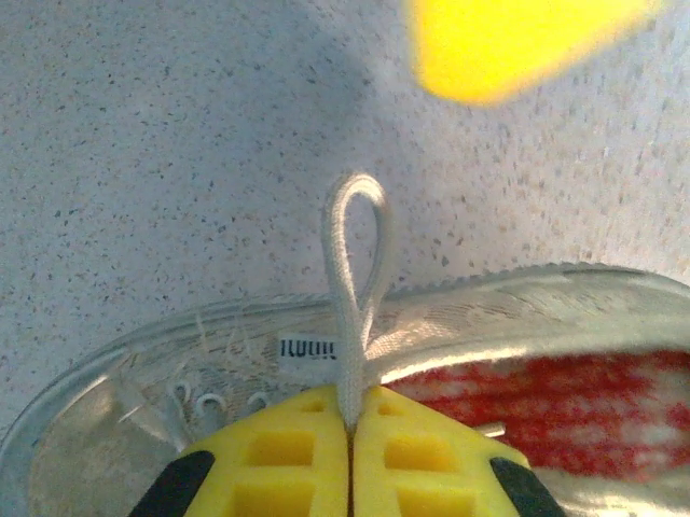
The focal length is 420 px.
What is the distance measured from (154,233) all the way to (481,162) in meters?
0.174

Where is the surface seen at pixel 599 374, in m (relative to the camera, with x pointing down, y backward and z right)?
(0.032, -0.114, 0.070)

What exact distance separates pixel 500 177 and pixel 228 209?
0.454 feet

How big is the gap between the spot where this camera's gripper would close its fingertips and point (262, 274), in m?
0.124

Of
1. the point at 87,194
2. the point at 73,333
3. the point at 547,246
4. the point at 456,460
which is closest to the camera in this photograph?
the point at 456,460

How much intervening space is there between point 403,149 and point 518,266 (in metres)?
0.081

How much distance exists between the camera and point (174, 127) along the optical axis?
24.6cm

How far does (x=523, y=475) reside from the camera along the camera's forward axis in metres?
0.059

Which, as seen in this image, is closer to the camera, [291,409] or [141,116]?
[291,409]

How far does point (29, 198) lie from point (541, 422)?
0.290 m

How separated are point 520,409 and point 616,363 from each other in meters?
0.029

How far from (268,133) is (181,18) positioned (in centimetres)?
11.8

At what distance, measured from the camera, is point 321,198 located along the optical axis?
21.3cm

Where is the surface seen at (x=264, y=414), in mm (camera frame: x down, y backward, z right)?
(28, -76, -15)

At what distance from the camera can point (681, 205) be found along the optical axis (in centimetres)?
18.0

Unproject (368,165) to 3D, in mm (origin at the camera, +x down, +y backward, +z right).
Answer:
(-47, -214, 12)

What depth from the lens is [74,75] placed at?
275 mm

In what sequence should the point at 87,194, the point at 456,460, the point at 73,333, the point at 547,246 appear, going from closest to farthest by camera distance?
the point at 456,460 → the point at 547,246 → the point at 73,333 → the point at 87,194

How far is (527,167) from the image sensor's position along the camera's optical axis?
0.198m

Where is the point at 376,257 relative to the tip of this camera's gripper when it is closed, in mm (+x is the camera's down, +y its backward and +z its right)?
(-34, -102, 13)

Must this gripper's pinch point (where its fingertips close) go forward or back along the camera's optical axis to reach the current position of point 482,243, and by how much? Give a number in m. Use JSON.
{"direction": "forward", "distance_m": 0.098}

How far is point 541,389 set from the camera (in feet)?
0.377

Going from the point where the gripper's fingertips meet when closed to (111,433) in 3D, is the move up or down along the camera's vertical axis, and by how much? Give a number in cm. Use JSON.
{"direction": "down", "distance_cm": 2.7}

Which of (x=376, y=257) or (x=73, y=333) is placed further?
(x=73, y=333)

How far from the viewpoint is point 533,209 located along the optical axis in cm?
19.2

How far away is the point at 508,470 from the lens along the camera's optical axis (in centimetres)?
6.0

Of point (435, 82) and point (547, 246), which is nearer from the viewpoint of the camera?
point (435, 82)
